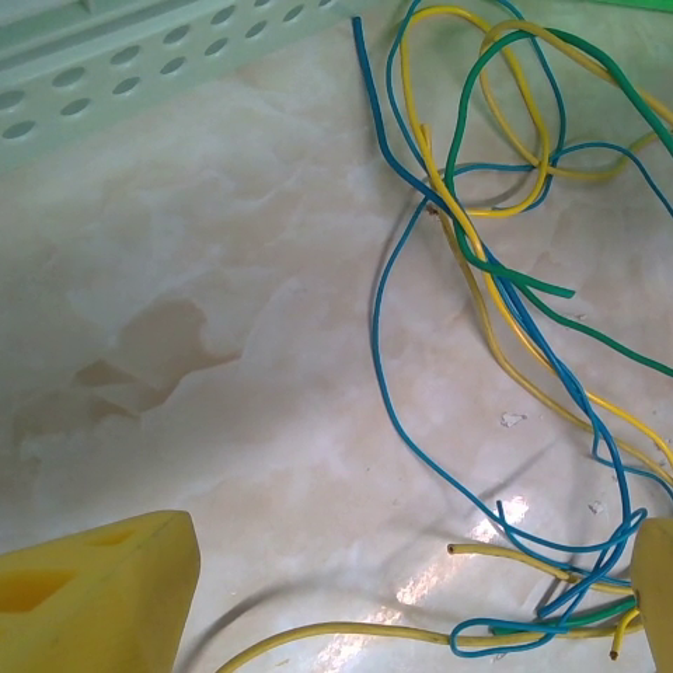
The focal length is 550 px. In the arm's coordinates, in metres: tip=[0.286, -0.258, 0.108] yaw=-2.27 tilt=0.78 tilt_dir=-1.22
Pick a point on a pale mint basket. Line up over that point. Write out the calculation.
Pale mint basket: pixel (60, 73)
Spot straight below the gripper: (286, 501)
Error right in the image ~ -0.069 m
Error up in the image ~ 0.103 m
Image right, in the arm's axes = (cos(yaw), sin(yaw)) = (cos(-2.27), sin(-2.27)) = (-0.644, -0.765)
Image up, in the arm's axes = (-sin(yaw), cos(yaw)) = (0.765, -0.644)
Move = error right * image right + error up * image up = -0.069 * (-0.644, -0.765) + 0.103 * (0.765, -0.644) = (0.123, -0.014) m
New position = tip + move = (0.286, -0.258) + (0.123, -0.014) = (0.409, -0.272) m
Length of the move = sqrt(0.123**2 + (-0.014)**2) = 0.124 m
Lined up before the move (within 0.02 m)? 0.124 >= 0.02, so no
